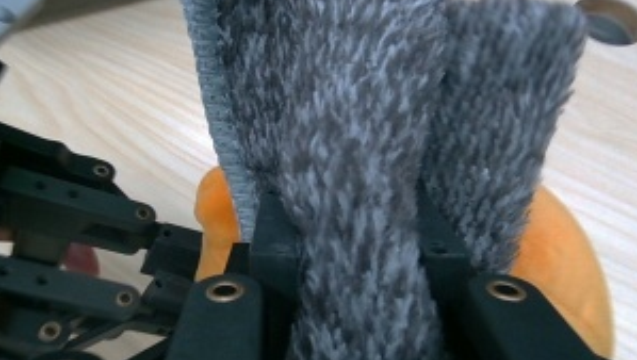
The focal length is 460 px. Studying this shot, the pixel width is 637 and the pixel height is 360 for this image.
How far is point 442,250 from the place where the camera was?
80 mm

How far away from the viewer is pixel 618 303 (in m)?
0.234

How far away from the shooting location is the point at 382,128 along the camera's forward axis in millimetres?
80

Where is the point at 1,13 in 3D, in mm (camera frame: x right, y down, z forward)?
(-78, -41, 111)

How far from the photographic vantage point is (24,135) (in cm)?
15.3

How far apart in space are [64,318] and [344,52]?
11.0 centimetres

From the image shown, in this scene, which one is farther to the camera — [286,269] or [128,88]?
[128,88]

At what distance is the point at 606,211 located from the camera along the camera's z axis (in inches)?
10.16

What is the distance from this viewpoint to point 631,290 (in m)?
0.237

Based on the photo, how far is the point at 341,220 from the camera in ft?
0.254

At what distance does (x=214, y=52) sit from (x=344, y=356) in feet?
0.217

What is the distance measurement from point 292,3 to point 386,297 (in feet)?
0.200

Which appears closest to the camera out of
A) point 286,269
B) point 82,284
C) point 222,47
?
point 286,269

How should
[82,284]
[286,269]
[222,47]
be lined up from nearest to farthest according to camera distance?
[286,269]
[222,47]
[82,284]

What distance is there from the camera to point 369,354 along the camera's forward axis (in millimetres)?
70

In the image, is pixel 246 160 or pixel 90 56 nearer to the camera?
pixel 246 160

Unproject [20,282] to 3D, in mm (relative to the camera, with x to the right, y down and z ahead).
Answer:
(-83, 29, 125)

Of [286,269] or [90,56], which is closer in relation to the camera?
[286,269]

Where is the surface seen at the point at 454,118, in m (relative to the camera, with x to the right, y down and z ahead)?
(0.030, -0.014, 0.105)

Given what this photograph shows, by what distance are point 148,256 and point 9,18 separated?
0.086m

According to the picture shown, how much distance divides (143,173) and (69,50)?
12.2 cm

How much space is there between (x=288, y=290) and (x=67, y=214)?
103 mm

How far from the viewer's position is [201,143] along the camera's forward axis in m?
0.278
